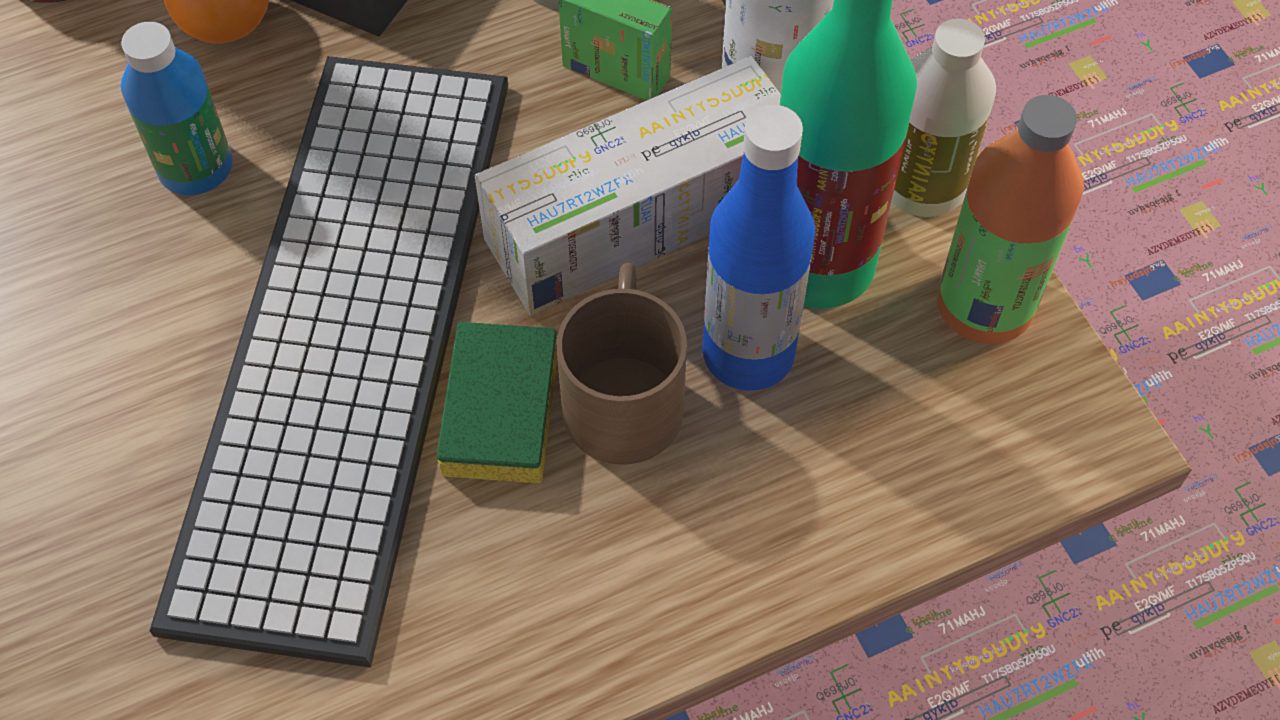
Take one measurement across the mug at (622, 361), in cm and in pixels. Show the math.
True size ≈ 12.1 cm
Endpoints: (622, 265), (622, 463)
Size in pixels = 463 - 265 = 198 px
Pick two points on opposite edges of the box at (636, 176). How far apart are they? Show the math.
True size ≈ 9.8 cm
Endpoints: (610, 116), (669, 252)
Size in pixels = sqrt((669 - 610)^2 + (252 - 116)^2) = 148 px
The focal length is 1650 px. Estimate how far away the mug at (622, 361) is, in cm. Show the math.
Depth = focal length * true size / size in pixels = 1650 * 12.1 / 198 = 100.8 cm
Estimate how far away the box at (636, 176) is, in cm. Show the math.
Depth = focal length * true size / size in pixels = 1650 * 9.8 / 148 = 109.3 cm
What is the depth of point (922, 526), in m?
0.999
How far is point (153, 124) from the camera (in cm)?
105.6
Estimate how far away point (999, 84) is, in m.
2.161
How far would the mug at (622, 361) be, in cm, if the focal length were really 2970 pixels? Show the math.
Depth = focal length * true size / size in pixels = 2970 * 12.1 / 198 = 181.5 cm
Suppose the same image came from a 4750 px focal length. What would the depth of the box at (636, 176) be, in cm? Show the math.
Depth = focal length * true size / size in pixels = 4750 * 9.8 / 148 = 314.5 cm
